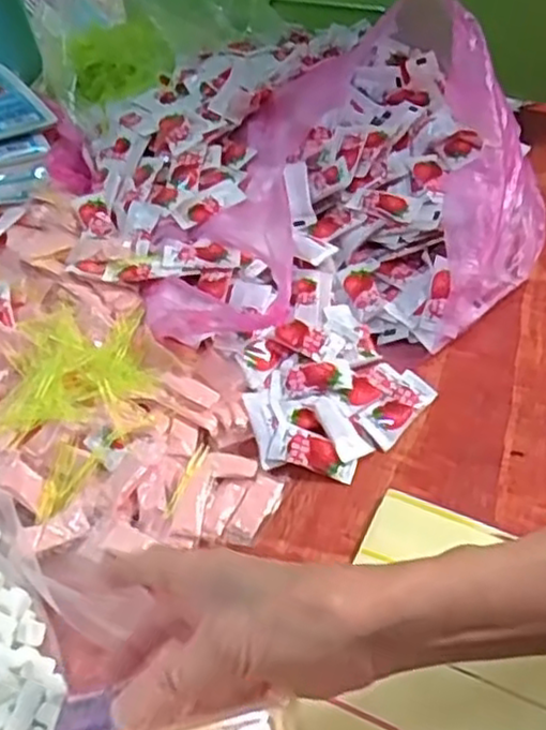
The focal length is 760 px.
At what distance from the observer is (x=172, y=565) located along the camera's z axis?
0.340 m

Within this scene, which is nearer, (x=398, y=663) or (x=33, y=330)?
(x=398, y=663)

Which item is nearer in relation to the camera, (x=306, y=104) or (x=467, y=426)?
(x=467, y=426)

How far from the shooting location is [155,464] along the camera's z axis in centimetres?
49.0

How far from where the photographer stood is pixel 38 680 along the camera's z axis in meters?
0.408

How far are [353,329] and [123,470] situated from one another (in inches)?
7.39

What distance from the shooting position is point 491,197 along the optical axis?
0.535 meters

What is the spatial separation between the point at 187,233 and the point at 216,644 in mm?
366

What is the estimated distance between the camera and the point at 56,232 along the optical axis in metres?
0.613

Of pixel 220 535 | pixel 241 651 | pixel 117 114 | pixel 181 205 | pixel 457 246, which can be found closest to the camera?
pixel 241 651

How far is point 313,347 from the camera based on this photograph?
0.533 m

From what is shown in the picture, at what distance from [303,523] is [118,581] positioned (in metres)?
0.133

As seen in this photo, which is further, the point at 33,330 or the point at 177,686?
the point at 33,330

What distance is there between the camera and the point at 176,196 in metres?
0.600

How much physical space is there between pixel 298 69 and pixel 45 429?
37.4 centimetres

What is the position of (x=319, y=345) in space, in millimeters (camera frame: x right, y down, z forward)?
(33, -14, 534)

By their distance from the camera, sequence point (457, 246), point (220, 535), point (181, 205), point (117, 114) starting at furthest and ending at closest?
point (117, 114)
point (181, 205)
point (457, 246)
point (220, 535)

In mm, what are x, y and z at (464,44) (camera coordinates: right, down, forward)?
(144, -242, 550)

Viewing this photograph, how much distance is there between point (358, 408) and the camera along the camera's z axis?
50.5cm

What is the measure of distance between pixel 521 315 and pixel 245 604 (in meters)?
0.342

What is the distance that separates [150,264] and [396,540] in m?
0.271

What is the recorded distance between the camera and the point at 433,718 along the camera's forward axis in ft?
1.238

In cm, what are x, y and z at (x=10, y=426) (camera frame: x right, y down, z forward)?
(-16.9, 3.8, 50.3)
